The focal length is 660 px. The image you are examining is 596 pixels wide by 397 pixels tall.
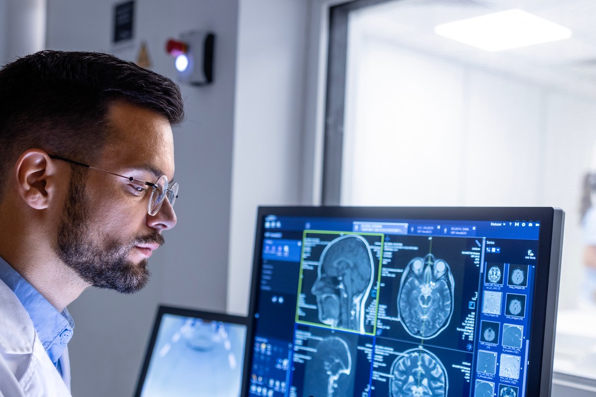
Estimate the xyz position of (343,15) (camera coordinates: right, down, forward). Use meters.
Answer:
(0.12, -0.47, 1.74)

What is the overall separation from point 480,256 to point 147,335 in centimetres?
135

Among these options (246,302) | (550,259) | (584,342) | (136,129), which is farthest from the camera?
(246,302)

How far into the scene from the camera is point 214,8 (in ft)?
5.62

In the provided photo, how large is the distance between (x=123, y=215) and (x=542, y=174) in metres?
0.88

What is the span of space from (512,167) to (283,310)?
2.03 feet

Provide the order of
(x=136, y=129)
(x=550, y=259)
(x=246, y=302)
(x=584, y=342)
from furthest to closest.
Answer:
(x=246, y=302) → (x=584, y=342) → (x=136, y=129) → (x=550, y=259)

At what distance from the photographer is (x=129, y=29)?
7.25 feet

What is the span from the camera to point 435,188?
1.57 meters

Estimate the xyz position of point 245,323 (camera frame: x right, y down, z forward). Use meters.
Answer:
(-0.11, 0.27, 1.42)

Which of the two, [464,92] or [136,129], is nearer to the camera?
[136,129]

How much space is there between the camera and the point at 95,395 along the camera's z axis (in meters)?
2.22

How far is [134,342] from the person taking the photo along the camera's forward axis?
2069 millimetres

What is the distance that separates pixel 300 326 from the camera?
1137mm

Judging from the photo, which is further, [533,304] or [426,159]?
[426,159]

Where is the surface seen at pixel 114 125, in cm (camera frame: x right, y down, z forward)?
(-27, -11, 99)

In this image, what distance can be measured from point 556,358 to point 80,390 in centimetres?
166

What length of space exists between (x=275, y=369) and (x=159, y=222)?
0.34 metres

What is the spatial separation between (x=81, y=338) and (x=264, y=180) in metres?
1.11

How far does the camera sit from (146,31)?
2.14 m

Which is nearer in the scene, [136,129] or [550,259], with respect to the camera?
[550,259]

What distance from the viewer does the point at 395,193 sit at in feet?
5.48

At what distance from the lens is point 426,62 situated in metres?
1.63
